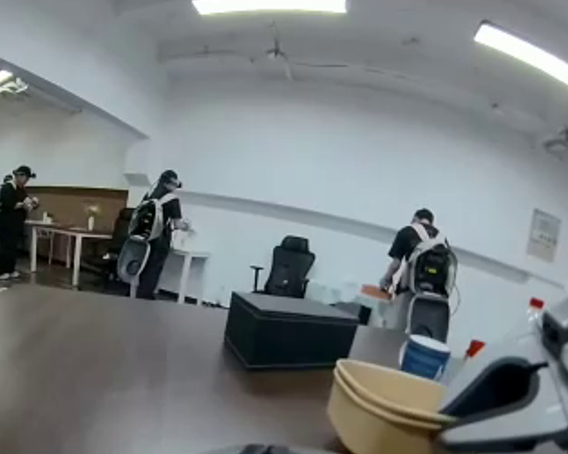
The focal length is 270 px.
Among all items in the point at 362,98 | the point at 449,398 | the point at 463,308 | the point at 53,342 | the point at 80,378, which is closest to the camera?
the point at 449,398

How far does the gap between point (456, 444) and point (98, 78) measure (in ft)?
13.400

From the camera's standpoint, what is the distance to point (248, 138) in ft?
13.048

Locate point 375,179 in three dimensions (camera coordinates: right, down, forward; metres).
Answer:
(1.176, -0.637, 3.618)

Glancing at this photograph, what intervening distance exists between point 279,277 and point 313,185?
4.309ft

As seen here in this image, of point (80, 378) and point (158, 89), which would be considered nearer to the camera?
point (80, 378)

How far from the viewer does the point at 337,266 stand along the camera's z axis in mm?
3580

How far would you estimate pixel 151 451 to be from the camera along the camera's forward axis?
163 millimetres

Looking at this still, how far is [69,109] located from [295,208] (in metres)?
4.307

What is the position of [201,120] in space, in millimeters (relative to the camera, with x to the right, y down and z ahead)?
(-1203, -1664, 4141)

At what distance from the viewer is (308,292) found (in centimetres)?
302.1

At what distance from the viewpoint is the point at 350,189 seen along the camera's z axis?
11.998 feet

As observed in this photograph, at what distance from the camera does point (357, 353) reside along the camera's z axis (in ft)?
1.786

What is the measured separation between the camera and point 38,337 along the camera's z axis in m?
0.300

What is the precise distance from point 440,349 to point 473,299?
3.650m

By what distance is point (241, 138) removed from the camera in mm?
3996

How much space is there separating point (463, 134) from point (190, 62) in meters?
3.897

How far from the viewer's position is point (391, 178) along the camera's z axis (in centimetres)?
358.9

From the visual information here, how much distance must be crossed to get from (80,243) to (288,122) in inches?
141.64

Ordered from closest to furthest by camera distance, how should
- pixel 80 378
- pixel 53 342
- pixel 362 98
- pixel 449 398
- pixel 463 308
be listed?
pixel 449 398 < pixel 80 378 < pixel 53 342 < pixel 463 308 < pixel 362 98

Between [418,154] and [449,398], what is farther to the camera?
[418,154]

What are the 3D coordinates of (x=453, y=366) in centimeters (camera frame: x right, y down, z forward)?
(45.5, 33.3, 59.3)

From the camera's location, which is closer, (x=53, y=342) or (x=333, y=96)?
(x=53, y=342)
